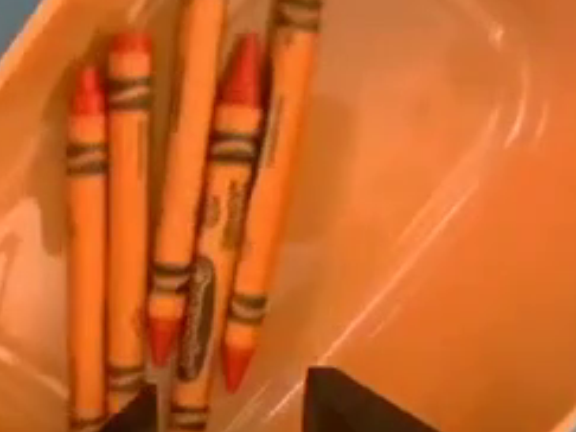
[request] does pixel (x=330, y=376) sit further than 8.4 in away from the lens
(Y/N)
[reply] N
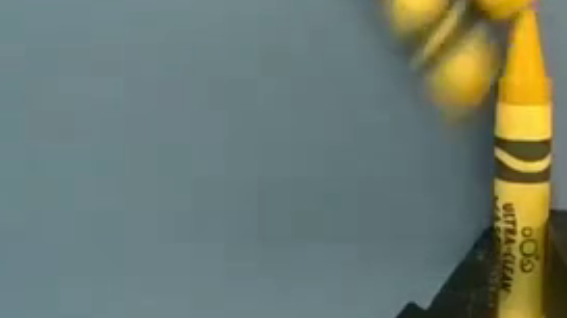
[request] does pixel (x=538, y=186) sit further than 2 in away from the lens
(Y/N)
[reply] Y
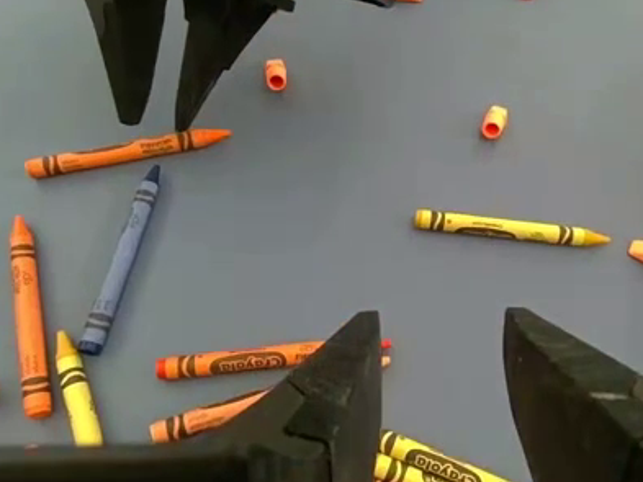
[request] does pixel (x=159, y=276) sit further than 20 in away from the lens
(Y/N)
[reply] N
